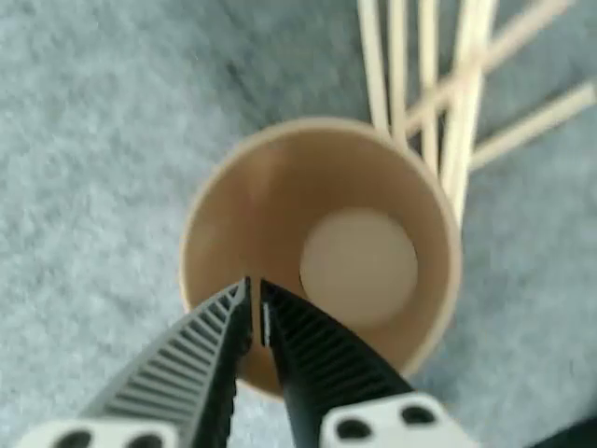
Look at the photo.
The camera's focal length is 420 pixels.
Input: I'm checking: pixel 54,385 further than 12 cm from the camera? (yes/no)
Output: yes
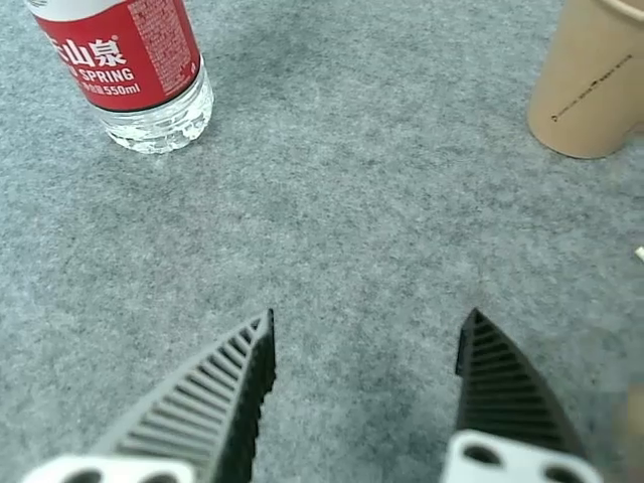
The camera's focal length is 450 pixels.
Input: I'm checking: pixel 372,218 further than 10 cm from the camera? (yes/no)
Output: yes
